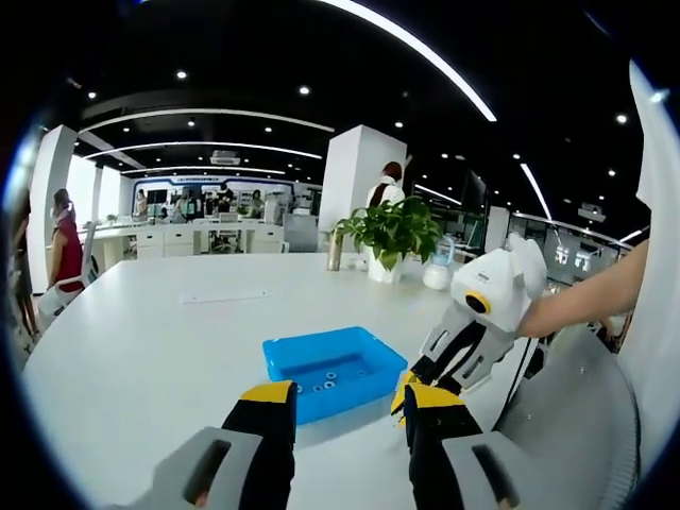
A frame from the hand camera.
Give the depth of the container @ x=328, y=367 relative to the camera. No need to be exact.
0.3 metres.

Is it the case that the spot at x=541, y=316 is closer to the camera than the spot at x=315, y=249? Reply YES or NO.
YES.

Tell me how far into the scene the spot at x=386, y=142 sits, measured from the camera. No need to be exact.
3.1 metres.

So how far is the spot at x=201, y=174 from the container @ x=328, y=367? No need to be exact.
5.8 metres.

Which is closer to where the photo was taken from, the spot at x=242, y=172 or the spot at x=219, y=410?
The spot at x=219, y=410.

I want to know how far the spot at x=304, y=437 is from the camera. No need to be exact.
0.2 metres.

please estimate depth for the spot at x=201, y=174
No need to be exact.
4.0 metres.

